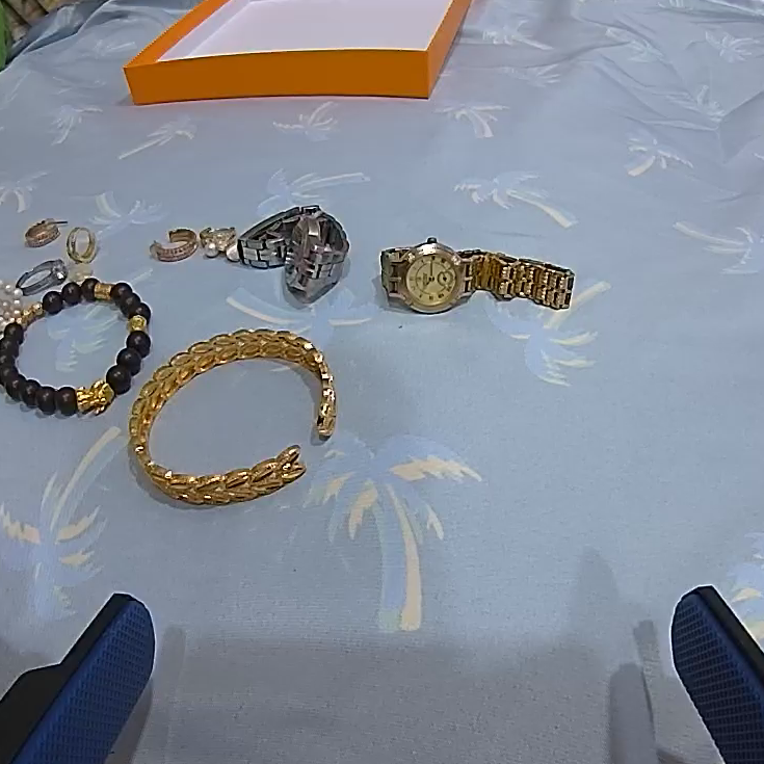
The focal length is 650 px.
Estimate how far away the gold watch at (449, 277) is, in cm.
21.1
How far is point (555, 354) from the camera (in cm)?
19.1
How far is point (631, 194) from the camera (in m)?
0.264
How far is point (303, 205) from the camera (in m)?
0.257
